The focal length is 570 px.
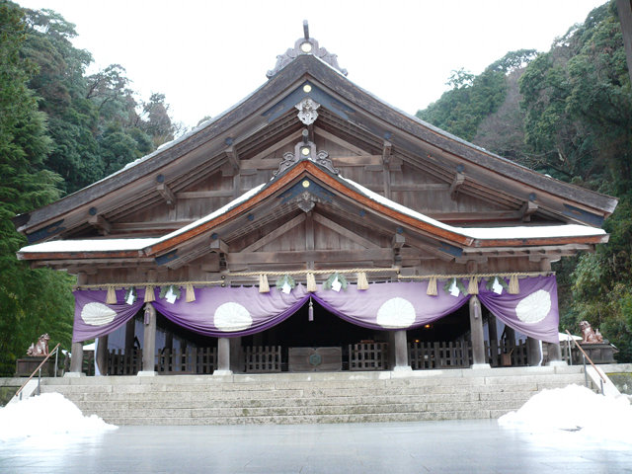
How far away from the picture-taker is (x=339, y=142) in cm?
1503

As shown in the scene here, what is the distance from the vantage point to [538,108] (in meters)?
33.1

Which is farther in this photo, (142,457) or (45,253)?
(45,253)

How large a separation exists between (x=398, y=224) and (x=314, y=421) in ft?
15.1

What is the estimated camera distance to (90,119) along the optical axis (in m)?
40.7

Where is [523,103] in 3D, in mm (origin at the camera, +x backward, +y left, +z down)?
(-33781, -12424, -7997)

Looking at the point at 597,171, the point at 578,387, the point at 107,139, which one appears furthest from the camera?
the point at 107,139

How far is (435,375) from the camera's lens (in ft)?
37.9

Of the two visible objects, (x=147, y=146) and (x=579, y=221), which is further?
(x=147, y=146)

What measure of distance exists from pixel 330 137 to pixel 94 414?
874 centimetres

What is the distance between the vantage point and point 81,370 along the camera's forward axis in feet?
42.6

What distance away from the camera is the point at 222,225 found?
12.2 metres

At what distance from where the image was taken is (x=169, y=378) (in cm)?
1159

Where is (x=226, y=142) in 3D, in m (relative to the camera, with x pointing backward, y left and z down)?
(-14.09, 2.23, -2.35)

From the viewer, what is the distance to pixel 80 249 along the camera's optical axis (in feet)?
41.1

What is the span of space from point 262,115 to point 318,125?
166cm

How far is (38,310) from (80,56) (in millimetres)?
37908

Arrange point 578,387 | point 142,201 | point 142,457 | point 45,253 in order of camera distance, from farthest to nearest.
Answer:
point 142,201 → point 45,253 → point 578,387 → point 142,457

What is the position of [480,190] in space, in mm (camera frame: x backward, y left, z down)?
(-14094, -4100, -1170)

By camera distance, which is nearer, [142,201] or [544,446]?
[544,446]

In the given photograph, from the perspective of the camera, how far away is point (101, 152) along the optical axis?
134 ft

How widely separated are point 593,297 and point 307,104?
17.3 m

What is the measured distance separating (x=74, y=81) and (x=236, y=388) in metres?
40.7
